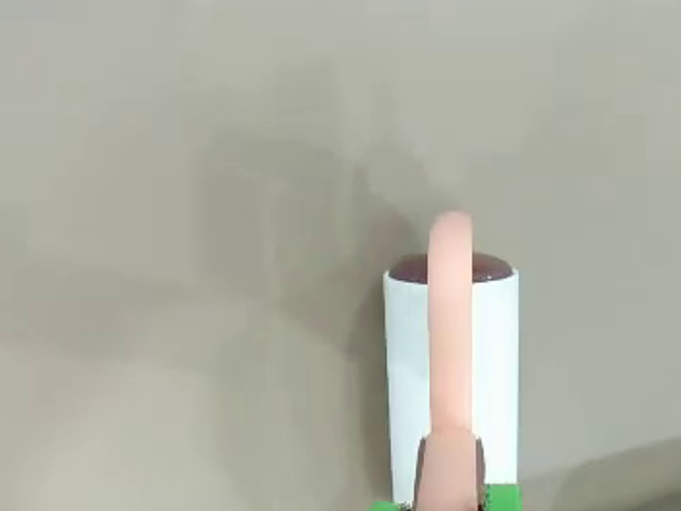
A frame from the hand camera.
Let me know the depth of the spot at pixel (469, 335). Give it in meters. 0.182 m
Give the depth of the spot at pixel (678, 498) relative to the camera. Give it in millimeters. 349 mm
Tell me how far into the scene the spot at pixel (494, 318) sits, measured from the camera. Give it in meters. 0.208 m
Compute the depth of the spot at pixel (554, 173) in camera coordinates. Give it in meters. 0.282 m
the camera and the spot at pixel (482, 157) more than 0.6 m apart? no
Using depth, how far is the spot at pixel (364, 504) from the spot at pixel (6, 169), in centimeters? 17.5 cm
